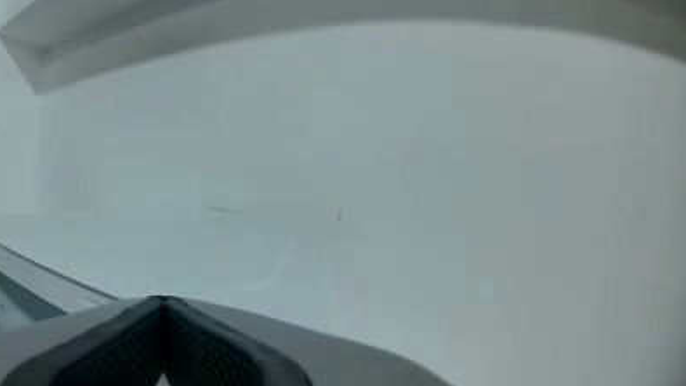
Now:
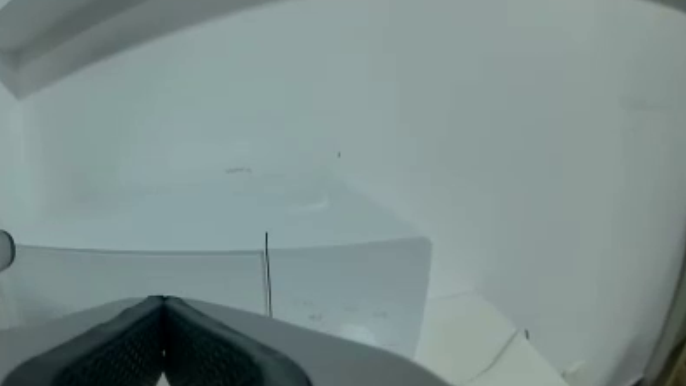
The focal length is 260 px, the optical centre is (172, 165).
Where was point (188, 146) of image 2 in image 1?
[180, 173]
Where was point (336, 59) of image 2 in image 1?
[359, 101]
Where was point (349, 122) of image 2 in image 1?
[364, 178]
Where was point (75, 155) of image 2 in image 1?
[76, 160]
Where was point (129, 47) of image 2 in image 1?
[143, 60]
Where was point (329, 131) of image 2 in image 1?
[337, 184]
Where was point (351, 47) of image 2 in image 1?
[380, 89]
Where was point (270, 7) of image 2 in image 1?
[293, 33]
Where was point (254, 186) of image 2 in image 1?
[240, 232]
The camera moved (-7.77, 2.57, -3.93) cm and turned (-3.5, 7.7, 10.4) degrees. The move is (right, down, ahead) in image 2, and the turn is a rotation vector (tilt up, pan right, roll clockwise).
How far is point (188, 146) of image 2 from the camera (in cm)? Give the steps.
Match in image 1: (180, 173)
Lens distortion: small
With the camera's turn undone = (180, 173) rotated by (3.5, -7.7, -10.4) degrees = (145, 159)
Shift in x = 145 - 188 = -43 px
Pixels from centre = 145 - 172 = -27 px
Depth = (focal length · move right - pixels from centre · move ahead) / shift = (260 · (-7.77) - (-27) · (-3.93)) / (-43) = (-2020.2 - 106.11) / (-43) = -2126.31 / (-43) = 49.4 cm
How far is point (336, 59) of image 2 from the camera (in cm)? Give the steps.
Match in image 1: (359, 101)
Lens distortion: too large to triangulate
Estimated depth ≈ 38.3 cm
